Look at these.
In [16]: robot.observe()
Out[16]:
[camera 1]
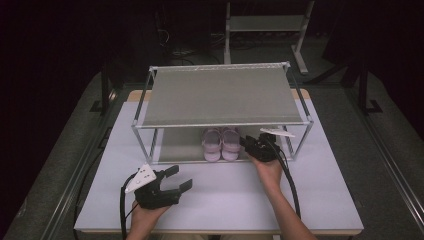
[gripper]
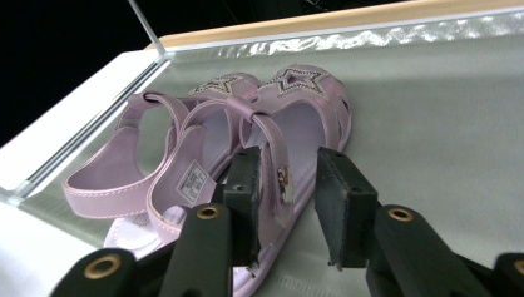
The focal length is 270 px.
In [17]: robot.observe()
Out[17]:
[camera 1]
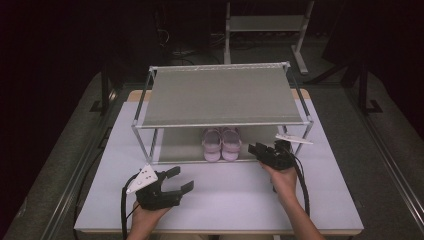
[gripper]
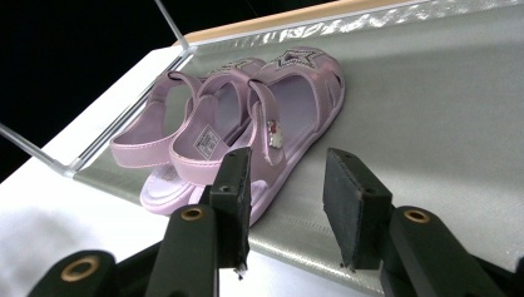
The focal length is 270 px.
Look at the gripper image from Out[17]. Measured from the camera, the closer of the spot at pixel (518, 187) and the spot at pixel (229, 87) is the spot at pixel (518, 187).
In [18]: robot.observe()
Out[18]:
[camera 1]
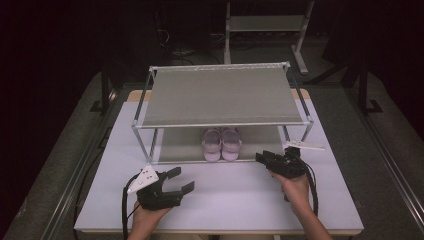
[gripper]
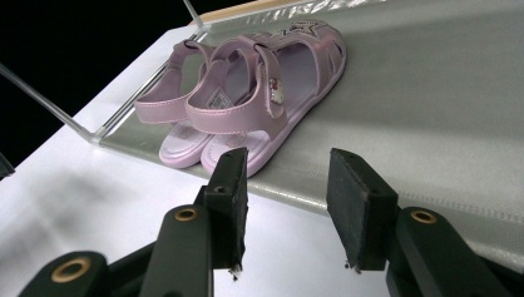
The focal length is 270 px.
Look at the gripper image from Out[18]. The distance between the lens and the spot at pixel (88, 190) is 30 centimetres.
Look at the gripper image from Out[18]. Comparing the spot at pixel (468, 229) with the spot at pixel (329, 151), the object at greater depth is the spot at pixel (329, 151).
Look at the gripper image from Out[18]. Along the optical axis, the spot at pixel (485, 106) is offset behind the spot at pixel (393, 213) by 9 centimetres.
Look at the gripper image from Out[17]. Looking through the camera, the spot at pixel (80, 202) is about 29 centimetres away.
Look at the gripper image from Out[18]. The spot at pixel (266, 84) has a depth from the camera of 17 centimetres.
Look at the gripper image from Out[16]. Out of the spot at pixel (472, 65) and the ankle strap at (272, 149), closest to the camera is the ankle strap at (272, 149).
